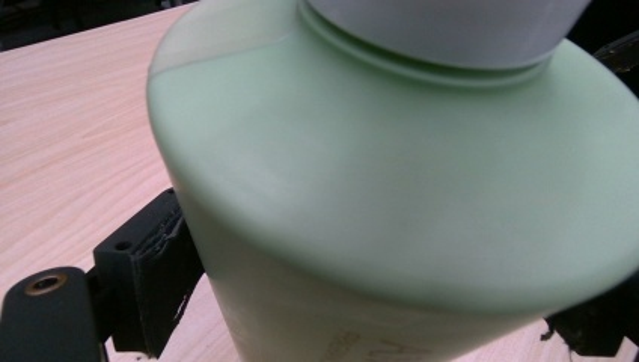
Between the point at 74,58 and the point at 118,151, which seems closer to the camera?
the point at 118,151

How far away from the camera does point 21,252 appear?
210 mm

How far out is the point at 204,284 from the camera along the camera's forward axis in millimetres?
208

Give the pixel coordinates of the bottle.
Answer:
(407, 187)

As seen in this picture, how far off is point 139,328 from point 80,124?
28.8 centimetres

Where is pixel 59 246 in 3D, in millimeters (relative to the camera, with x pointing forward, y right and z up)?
(215, -172, -43)

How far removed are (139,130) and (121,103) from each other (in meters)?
0.045

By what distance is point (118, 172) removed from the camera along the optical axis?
0.842ft

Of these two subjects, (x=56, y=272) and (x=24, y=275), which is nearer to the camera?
(x=56, y=272)

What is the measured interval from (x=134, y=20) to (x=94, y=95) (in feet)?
0.498

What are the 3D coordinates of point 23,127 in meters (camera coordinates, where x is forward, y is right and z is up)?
(0.275, -0.252, 0.046)

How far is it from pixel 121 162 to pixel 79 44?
0.198 m

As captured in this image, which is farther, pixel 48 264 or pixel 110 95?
pixel 110 95

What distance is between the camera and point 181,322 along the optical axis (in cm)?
19.3

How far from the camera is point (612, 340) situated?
2.66 inches

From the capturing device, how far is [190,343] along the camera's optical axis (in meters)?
0.187

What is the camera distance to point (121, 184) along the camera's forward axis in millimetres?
249

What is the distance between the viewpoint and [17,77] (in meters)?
0.313
